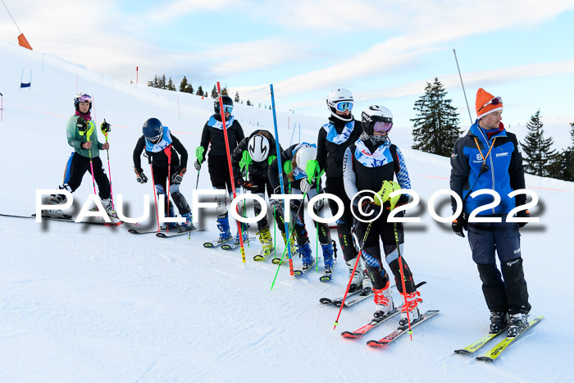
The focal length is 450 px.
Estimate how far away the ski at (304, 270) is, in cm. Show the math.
Endpoints: (293, 274), (316, 262)
True span ≈ 33.6 cm
Span in pixels = √((316 - 293)² + (274 - 262)²) = 26 px
Distance = focal length × true span / span in pixels = 450 × 33.6 / 26 = 581.5 cm
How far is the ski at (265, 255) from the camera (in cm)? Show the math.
Endpoints: (253, 260), (275, 249)
True span ≈ 33.6 cm
Span in pixels = √((275 - 253)² + (260 - 249)²) = 25 px
Distance = focal length × true span / span in pixels = 450 × 33.6 / 25 = 604.8 cm
